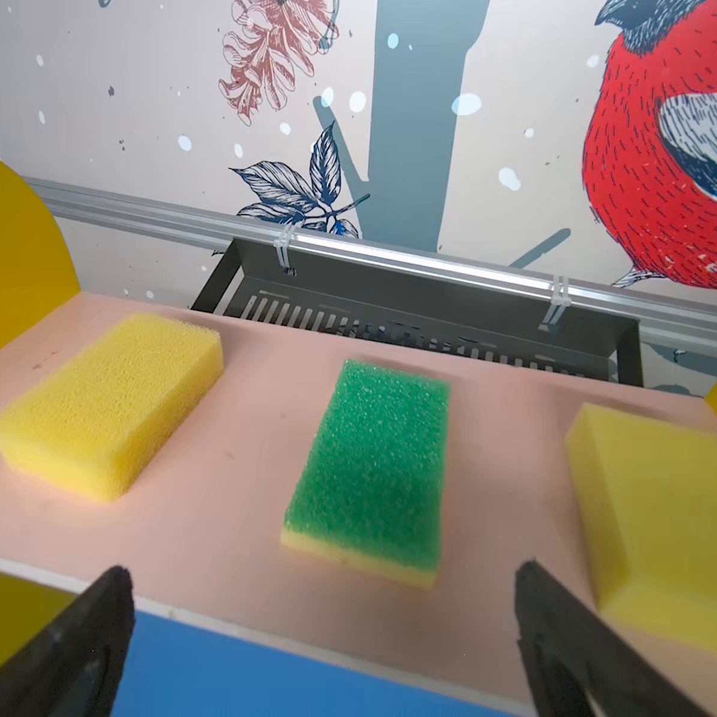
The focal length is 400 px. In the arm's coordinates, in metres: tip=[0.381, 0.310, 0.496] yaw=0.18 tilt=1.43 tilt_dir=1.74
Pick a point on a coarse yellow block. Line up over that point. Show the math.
Coarse yellow block: at (85, 429)
Spot straight below the gripper: (302, 710)
Offset right in the picture ≈ -0.111 m
Offset up in the picture ≈ 0.093 m
Picture right, in the arm's axes = (cos(yaw), sin(yaw)) = (cos(0.18), sin(0.18)) = (0.984, 0.179)
Picture up, in the arm's axes = (-sin(yaw), cos(yaw)) = (-0.179, 0.984)
Move = offset right · picture right + offset up · picture up = -0.111 · (0.984, 0.179) + 0.093 · (-0.179, 0.984) = (-0.126, 0.072) m
Target = tip + move = (0.381, 0.310) + (-0.126, 0.072) = (0.255, 0.382) m
Distance to move = √((-0.126)² + 0.072²) = 0.145 m
Already lined up (within 0.02 m)? 0.145 ≥ 0.02, so no
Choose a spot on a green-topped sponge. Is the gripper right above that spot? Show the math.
Green-topped sponge: at (364, 514)
Spot straight below the gripper: (302, 710)
Offset right in the picture ≈ 0.023 m
Offset up in the picture ≈ 0.058 m
Picture right, in the arm's axes = (cos(yaw), sin(yaw)) = (cos(0.18), sin(0.18)) = (0.984, 0.179)
Picture up, in the arm's axes = (-sin(yaw), cos(yaw)) = (-0.179, 0.984)
Move = offset right · picture right + offset up · picture up = 0.023 · (0.984, 0.179) + 0.058 · (-0.179, 0.984) = (0.012, 0.061) m
Target = tip + move = (0.381, 0.310) + (0.012, 0.061) = (0.393, 0.371) m
Distance to move = √(0.012² + 0.061²) = 0.062 m
Lined up (within 0.02 m)? 0.062 ≥ 0.02, so no
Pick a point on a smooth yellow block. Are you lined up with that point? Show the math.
Smooth yellow block: at (698, 571)
Spot straight below the gripper: (302, 710)
Offset right in the picture ≈ 0.150 m
Offset up in the picture ≈ 0.033 m
Picture right, in the arm's axes = (cos(yaw), sin(yaw)) = (cos(0.18), sin(0.18)) = (0.984, 0.179)
Picture up, in the arm's axes = (-sin(yaw), cos(yaw)) = (-0.179, 0.984)
Move = offset right · picture right + offset up · picture up = 0.150 · (0.984, 0.179) + 0.033 · (-0.179, 0.984) = (0.142, 0.059) m
Target = tip + move = (0.381, 0.310) + (0.142, 0.059) = (0.523, 0.369) m
Distance to move = √(0.142² + 0.059²) = 0.154 m
Lined up (within 0.02 m)? 0.154 ≥ 0.02, so no
